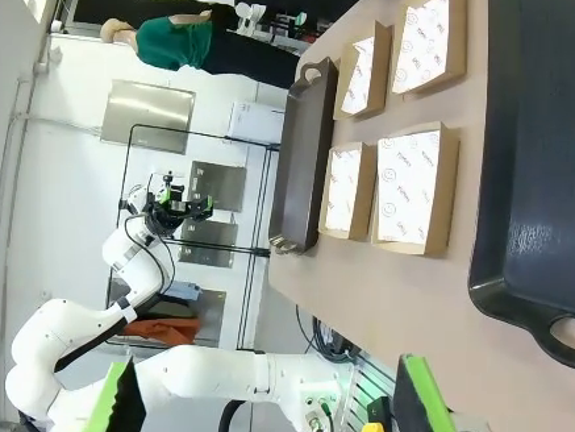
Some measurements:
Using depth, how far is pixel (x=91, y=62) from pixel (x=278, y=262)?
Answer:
approximately 3.80 m
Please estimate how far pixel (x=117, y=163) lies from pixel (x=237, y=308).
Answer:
approximately 1.70 m
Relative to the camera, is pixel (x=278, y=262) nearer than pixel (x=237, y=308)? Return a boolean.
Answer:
true
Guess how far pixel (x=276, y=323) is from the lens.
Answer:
approximately 3.78 m
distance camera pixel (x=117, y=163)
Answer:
approximately 4.08 m
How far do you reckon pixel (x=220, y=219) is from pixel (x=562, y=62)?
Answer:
approximately 4.04 m
